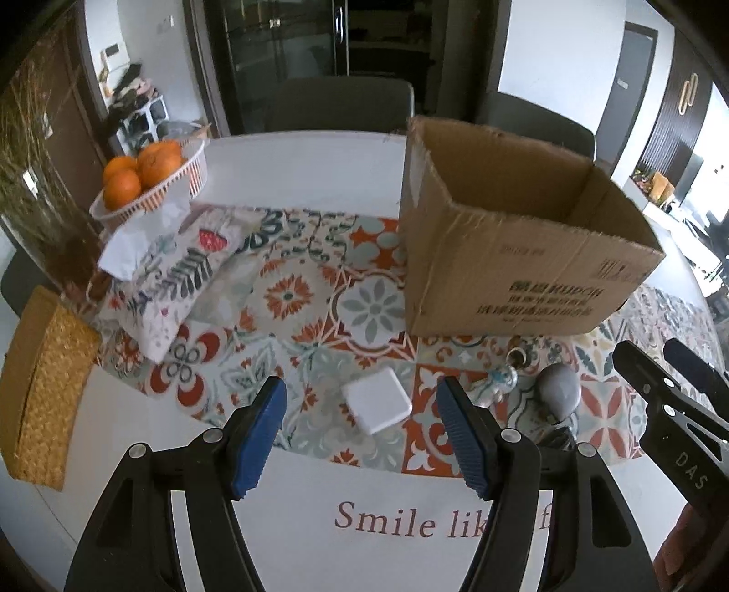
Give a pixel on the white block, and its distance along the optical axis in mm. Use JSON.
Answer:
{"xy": [377, 406], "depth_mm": 203}

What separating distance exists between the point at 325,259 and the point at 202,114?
5.518 feet

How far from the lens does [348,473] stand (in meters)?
0.20

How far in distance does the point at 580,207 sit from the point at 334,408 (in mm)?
365

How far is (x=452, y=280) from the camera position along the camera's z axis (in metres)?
0.18

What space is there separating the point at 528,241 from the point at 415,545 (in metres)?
0.24

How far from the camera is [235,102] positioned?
1219 mm

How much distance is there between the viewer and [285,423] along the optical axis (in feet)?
0.73

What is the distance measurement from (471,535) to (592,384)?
0.21 metres

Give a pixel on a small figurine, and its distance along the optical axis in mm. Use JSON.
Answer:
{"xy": [495, 384], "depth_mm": 215}

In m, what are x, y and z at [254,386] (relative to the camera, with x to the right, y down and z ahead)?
(-0.099, 0.071, 0.239)

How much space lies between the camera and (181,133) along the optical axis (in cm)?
113.9

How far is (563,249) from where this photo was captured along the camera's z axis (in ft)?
0.49

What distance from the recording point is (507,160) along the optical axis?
23.2 cm

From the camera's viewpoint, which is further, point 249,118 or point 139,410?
point 249,118

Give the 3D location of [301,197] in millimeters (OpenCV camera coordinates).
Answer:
(-88, -167, 386)

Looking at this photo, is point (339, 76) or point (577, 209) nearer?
point (577, 209)

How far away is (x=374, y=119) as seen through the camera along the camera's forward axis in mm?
526

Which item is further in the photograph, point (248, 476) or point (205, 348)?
point (205, 348)
